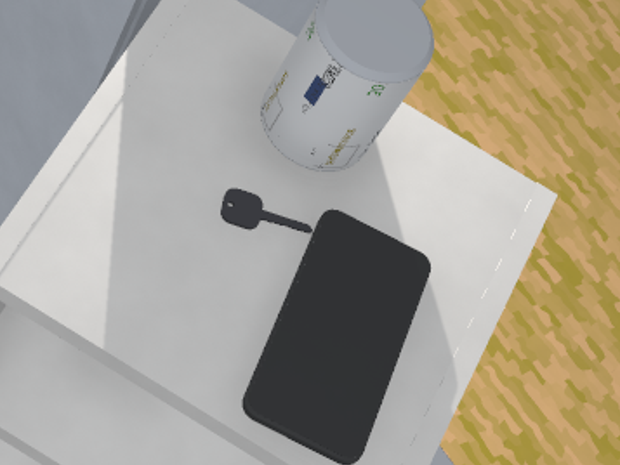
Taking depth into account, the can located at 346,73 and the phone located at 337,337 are 155 mm apart.
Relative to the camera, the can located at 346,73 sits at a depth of 1054 mm.
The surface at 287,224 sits 1112 mm from the camera.
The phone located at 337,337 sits 1078 mm from the camera.
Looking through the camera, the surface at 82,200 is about 1073 mm away.
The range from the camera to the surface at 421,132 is 1185 mm.
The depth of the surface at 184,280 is 1071 mm.
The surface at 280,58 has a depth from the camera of 1176 mm.
